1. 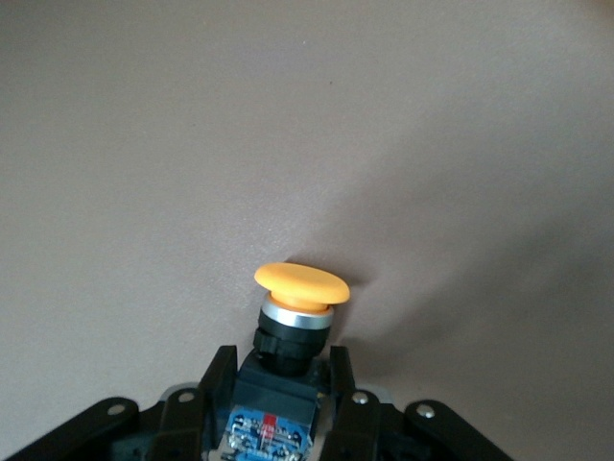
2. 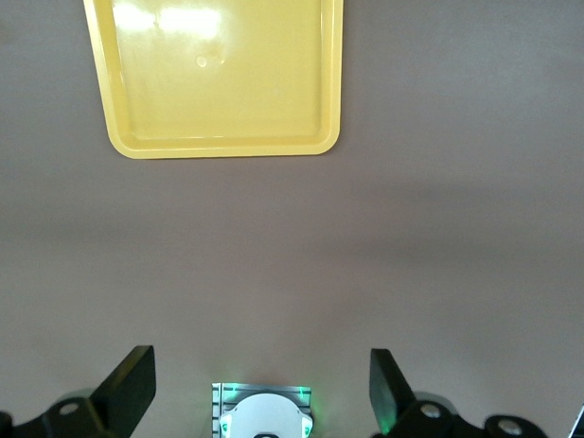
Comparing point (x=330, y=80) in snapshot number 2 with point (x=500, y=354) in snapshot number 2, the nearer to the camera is point (x=330, y=80) in snapshot number 2.
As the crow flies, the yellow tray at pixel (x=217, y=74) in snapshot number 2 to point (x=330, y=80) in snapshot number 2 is 16.3 centimeters.
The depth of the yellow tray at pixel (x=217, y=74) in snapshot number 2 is 52.7 centimeters.
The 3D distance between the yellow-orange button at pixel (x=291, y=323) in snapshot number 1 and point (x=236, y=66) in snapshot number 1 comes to 12.5 centimeters.
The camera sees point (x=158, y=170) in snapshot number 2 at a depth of 57.2 centimeters.
